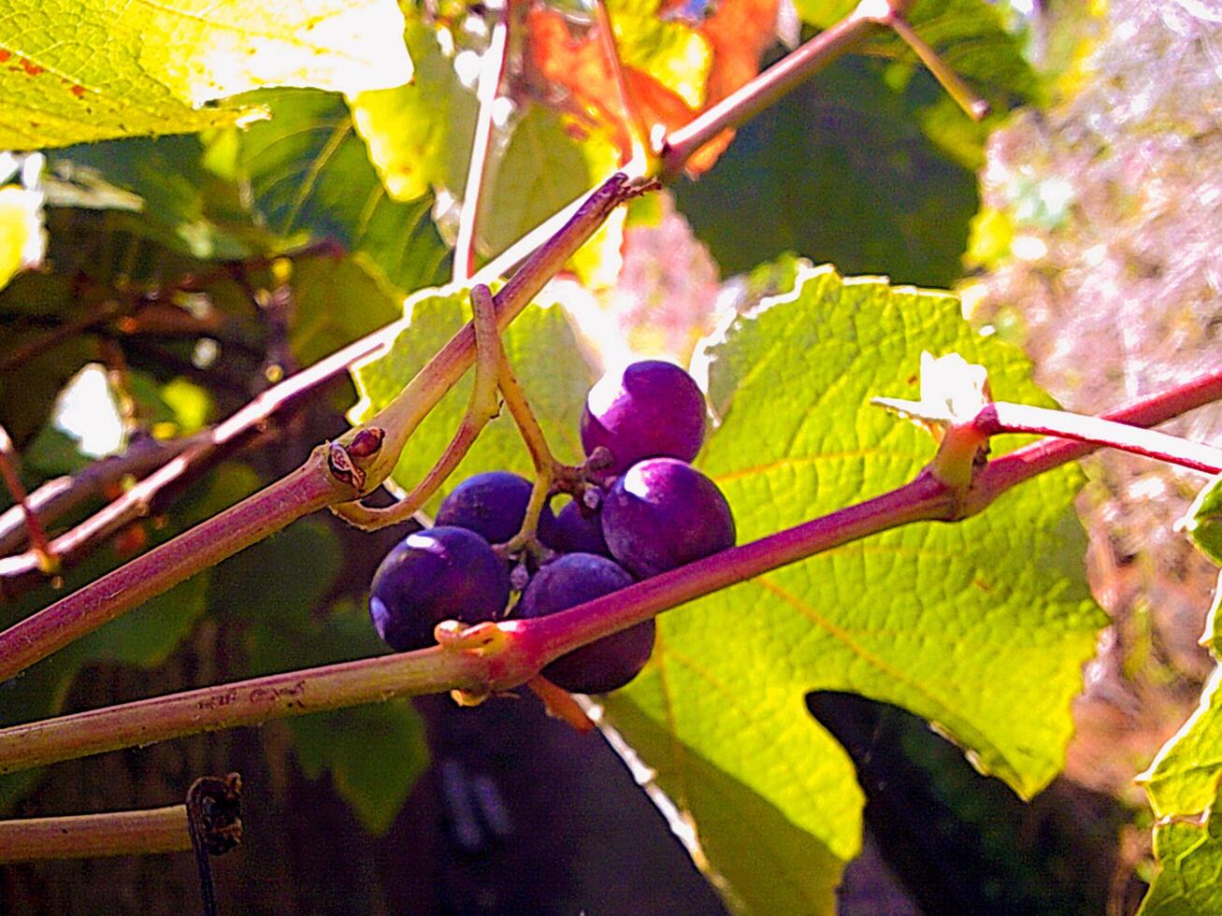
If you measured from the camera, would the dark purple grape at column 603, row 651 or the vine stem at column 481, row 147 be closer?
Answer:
The dark purple grape
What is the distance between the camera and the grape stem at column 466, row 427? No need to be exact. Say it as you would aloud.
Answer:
Sixteen centimetres
